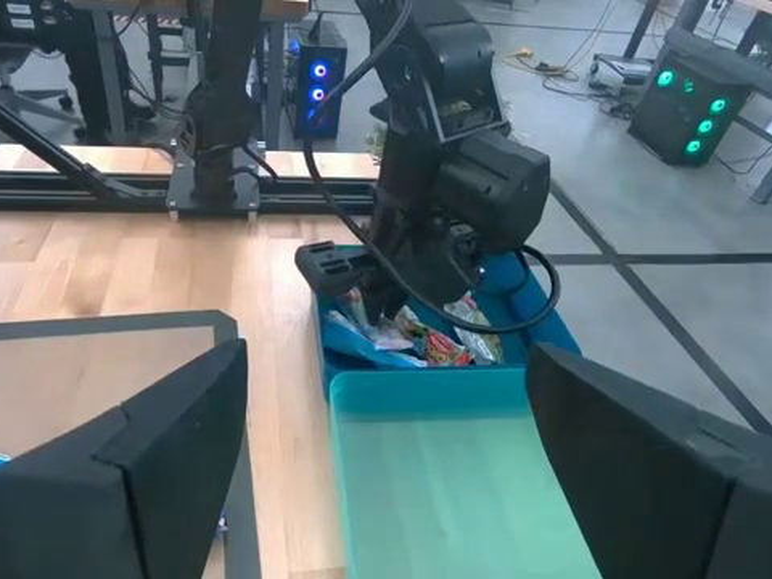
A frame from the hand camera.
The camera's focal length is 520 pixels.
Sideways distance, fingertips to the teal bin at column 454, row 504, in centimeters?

Right by 9.2 cm.

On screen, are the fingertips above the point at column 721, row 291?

No.

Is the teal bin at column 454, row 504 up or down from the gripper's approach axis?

Down.

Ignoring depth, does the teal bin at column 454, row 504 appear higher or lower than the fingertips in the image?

Lower.

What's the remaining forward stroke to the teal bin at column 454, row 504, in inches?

About 10.0 in.

